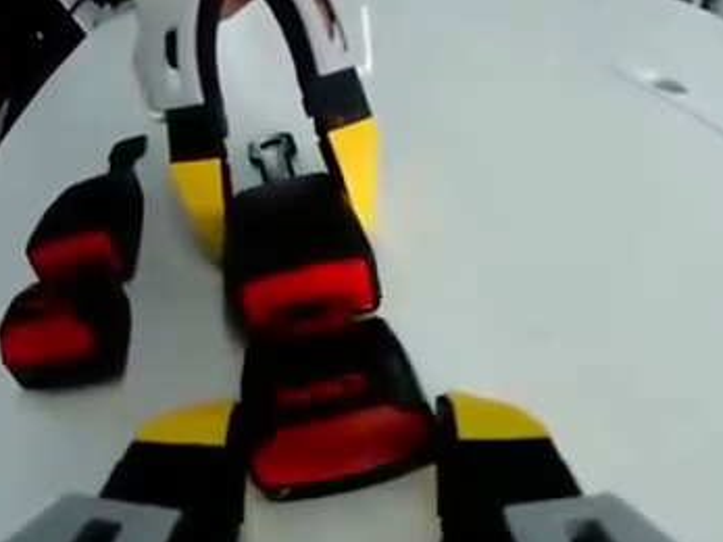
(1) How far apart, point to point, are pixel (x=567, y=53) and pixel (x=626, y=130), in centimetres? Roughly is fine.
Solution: 16 centimetres
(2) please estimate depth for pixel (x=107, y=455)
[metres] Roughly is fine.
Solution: 0.12 metres
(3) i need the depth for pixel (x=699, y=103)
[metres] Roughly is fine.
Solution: 0.28 metres
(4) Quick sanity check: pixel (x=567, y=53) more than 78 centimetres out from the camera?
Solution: no
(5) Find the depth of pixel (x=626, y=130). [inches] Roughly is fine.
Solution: 10 inches
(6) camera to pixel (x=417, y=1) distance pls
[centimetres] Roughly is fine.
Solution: 54 centimetres
